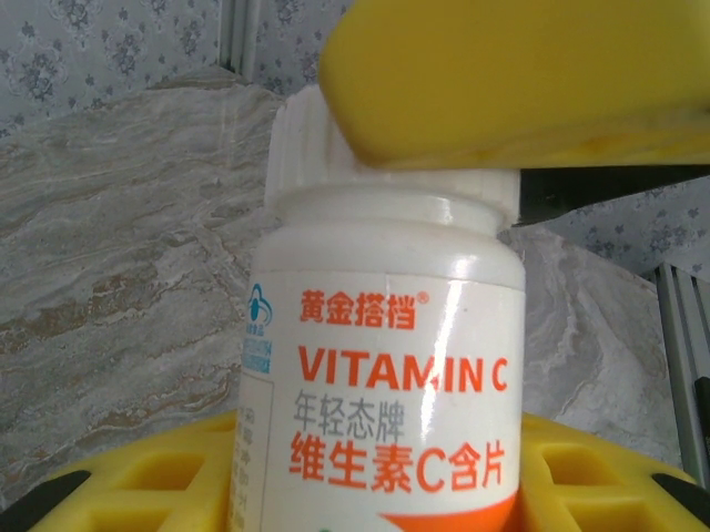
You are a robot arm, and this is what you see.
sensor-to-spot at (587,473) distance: 0.07 metres
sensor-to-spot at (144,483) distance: 0.07 metres
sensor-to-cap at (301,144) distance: 0.06 metres
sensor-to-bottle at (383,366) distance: 0.05 metres
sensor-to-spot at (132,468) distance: 0.07 metres
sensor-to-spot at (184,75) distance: 0.61 metres
